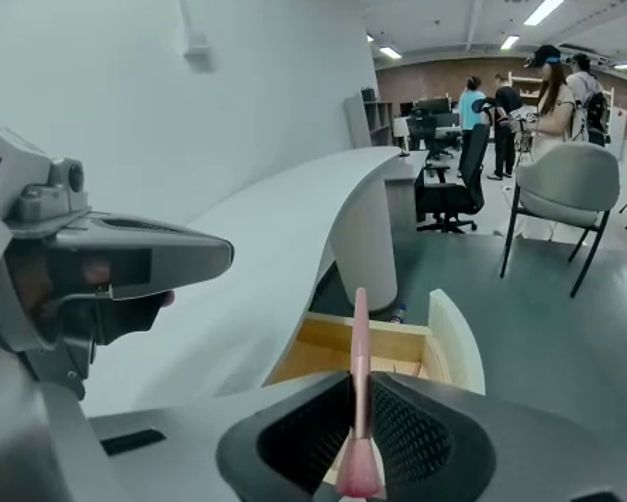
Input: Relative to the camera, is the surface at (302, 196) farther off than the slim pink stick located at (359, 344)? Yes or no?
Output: yes
